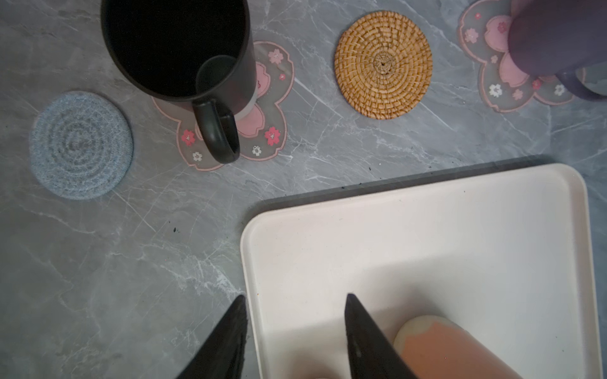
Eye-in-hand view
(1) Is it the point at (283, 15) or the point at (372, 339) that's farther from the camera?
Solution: the point at (283, 15)
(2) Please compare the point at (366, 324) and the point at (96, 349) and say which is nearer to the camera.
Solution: the point at (366, 324)
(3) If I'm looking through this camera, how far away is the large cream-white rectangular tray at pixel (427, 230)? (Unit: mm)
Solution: 240 mm
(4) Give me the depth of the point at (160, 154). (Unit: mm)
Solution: 233 mm
